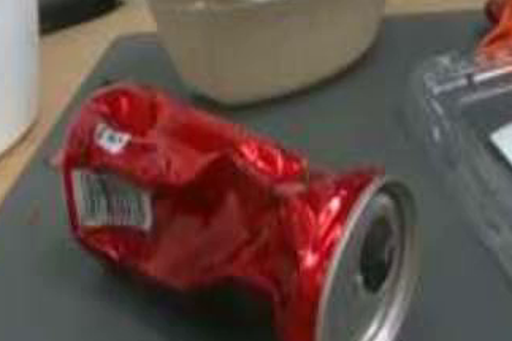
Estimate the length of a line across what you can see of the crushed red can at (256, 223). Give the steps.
Real size ≈ 13.2 cm
Endpoints: (75, 121), (406, 308)
Apparent size = √((406 - 75)² + (308 - 121)²) = 380 px
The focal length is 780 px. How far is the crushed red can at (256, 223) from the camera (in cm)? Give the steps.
Distance from the camera = focal length × real size / apparent size = 780 × 13.2 / 380 = 27.1 cm
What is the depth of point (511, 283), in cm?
27.4
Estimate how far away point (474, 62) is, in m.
0.414
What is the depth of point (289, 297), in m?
0.218
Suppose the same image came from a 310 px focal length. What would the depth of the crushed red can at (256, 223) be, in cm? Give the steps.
Distance from the camera = focal length × real size / apparent size = 310 × 13.2 / 380 = 10.8 cm
